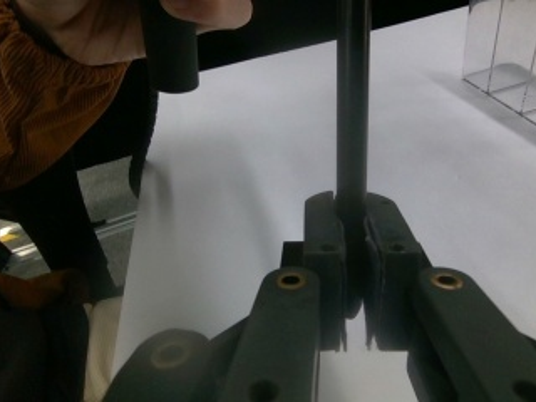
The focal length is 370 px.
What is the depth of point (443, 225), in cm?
21.2
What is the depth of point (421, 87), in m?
0.343
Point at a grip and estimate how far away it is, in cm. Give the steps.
Location: (168, 30)
Edges: (146, 48), (196, 43)
Size in pixels = sqrt((196 - 146)^2 + (48 - 43)^2) = 50 px
Actual size ≈ 2.2 cm
Distance from the camera = focal length * actual size / size in pixels = 370 * 2.2 / 50 = 16.3 cm
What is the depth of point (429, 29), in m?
0.456
